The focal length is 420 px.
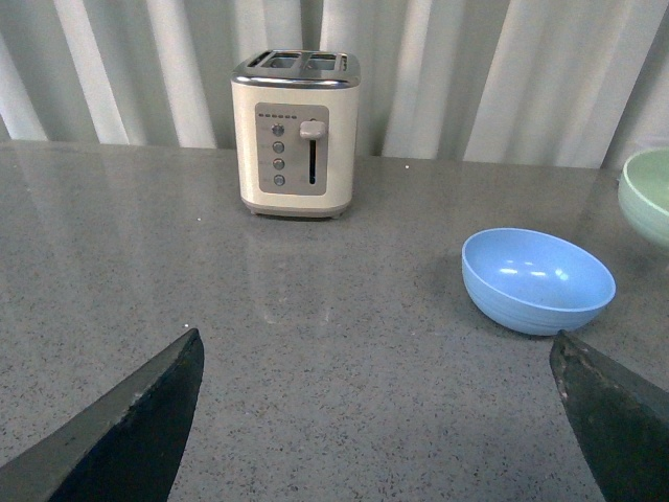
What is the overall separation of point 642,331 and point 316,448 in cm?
33.0

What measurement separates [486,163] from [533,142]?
0.295 feet

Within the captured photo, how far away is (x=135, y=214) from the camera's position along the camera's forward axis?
557 millimetres

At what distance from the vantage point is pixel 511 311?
1.134ft

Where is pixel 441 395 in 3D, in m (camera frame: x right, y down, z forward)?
(0.083, 0.107, 0.321)

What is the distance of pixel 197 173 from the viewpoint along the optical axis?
0.69m

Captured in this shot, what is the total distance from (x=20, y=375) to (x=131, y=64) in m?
0.60

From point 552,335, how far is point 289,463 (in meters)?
0.26

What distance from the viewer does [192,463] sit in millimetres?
269

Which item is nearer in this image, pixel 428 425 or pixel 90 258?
pixel 428 425

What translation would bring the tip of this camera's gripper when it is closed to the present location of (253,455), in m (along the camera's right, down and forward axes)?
(-0.062, 0.110, 0.173)

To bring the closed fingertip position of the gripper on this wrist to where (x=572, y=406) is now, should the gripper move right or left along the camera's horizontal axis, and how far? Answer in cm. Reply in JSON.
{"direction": "right", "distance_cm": 4.4}

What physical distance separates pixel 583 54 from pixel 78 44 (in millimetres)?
837

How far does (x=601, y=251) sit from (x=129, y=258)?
22.25 inches

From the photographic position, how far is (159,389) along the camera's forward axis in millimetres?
78

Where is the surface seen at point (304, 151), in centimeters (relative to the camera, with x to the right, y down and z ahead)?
(-3.4, -12.3, 48.6)

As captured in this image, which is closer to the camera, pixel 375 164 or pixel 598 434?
pixel 598 434

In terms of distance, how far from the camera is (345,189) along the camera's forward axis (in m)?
0.53

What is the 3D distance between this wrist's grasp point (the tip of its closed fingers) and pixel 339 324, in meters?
0.29

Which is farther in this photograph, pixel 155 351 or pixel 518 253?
pixel 518 253

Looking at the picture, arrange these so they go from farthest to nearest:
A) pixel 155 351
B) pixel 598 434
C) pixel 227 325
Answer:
pixel 227 325 > pixel 155 351 > pixel 598 434

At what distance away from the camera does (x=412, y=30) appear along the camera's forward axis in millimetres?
654

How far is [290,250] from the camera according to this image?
49.0cm

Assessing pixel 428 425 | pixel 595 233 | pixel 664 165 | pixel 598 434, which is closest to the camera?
pixel 598 434

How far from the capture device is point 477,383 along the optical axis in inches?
13.09

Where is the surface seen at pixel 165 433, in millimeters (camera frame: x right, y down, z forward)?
(-33, 35, 82)

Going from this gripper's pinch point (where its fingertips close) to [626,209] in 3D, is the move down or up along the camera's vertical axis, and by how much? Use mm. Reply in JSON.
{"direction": "up", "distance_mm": 64}
